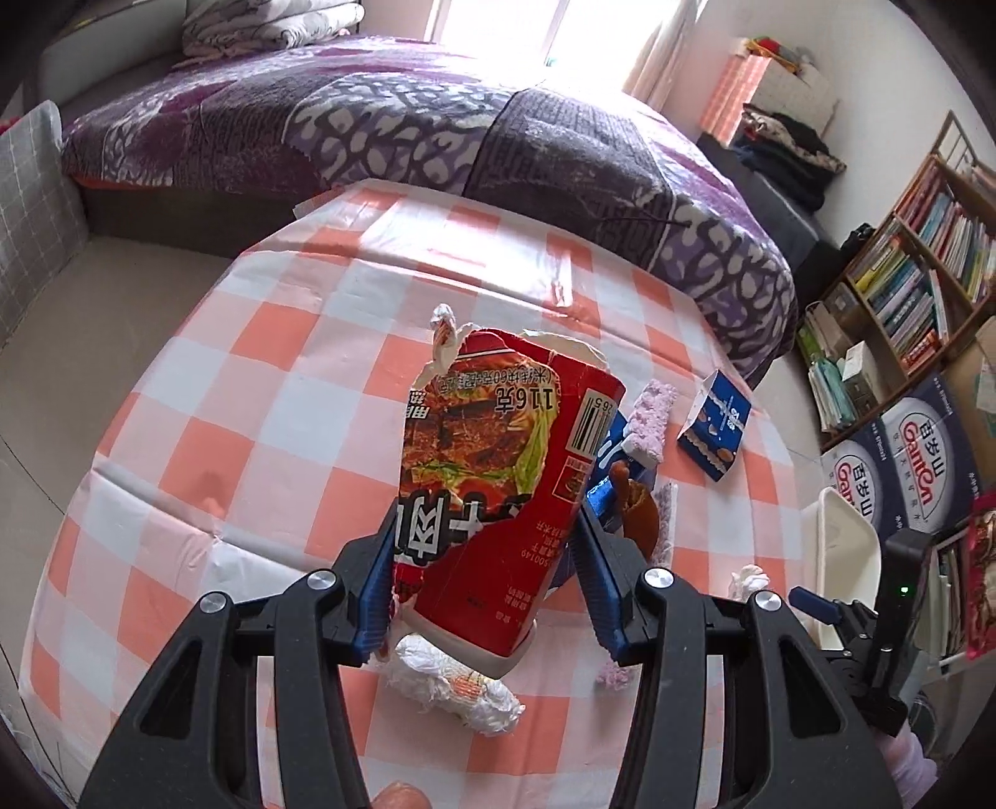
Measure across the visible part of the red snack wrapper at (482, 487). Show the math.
Actual size ~ 4.4 cm
Edges: (402, 457), (571, 522)
Size in the image = sqrt((571 - 402)**2 + (522 - 457)**2) = 181 px
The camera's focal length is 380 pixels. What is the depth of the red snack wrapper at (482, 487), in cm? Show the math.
Depth = focal length * actual size / size in the image = 380 * 4.4 / 181 = 9.2 cm
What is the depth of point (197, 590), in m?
0.15
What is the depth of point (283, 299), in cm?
26.7
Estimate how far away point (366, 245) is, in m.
0.31
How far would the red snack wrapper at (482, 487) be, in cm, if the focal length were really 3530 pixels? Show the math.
Depth = focal length * actual size / size in the image = 3530 * 4.4 / 181 = 85.8 cm
